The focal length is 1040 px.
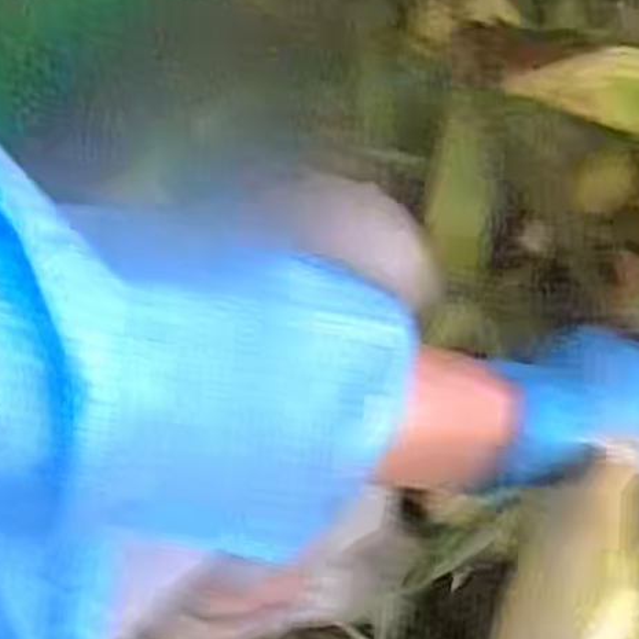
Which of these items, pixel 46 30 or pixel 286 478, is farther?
pixel 46 30

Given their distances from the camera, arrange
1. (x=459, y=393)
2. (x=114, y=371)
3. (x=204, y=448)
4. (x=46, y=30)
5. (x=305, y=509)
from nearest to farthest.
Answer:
(x=114, y=371) → (x=204, y=448) → (x=305, y=509) → (x=459, y=393) → (x=46, y=30)

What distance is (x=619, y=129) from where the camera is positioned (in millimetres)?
773

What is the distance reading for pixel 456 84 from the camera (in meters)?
0.82

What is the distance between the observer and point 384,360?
379 mm

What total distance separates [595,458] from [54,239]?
265 millimetres

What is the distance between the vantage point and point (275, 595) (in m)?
0.75

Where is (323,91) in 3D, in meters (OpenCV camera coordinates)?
(0.004, -0.191, 0.904)

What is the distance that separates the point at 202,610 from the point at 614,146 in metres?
0.46

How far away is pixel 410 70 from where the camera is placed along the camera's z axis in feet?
2.79

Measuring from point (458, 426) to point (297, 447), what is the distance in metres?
0.10

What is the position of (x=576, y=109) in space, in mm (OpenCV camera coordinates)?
(191, -155, 785)

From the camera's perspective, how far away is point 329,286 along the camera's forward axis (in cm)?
37.0

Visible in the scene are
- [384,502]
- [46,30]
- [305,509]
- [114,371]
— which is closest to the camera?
[114,371]

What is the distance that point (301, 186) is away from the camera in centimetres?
52.1

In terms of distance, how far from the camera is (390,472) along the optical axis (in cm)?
44.9

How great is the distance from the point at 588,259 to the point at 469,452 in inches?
13.81

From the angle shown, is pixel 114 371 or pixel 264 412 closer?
pixel 114 371

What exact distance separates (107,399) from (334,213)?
9.01 inches

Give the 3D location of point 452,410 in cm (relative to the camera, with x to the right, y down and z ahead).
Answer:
(5.6, 3.8, 43.9)

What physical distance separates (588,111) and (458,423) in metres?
0.42

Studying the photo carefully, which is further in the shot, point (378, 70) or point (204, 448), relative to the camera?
point (378, 70)

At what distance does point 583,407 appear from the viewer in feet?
1.49
